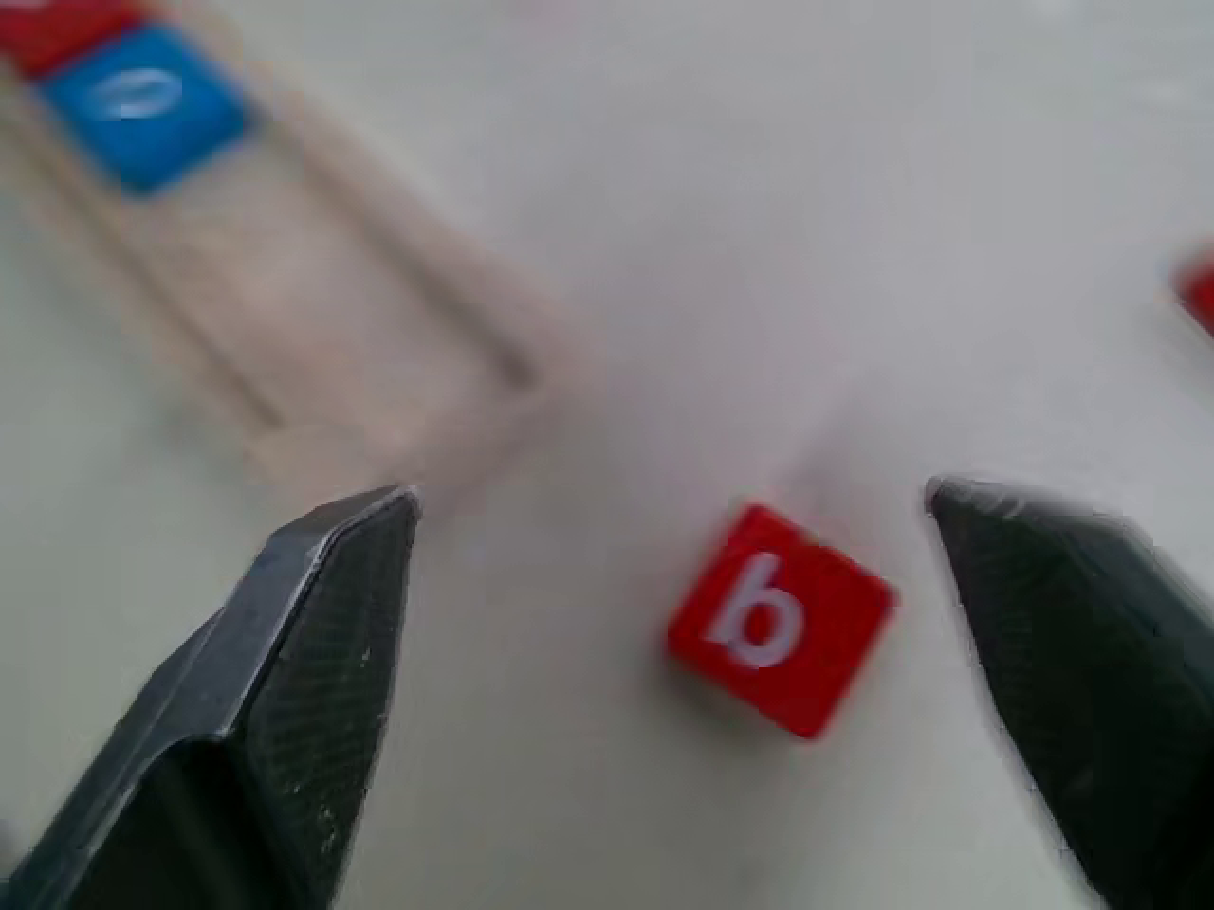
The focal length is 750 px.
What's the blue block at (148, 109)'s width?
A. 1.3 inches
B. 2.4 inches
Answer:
A
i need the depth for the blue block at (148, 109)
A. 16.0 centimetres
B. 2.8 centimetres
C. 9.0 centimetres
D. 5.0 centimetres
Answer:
A
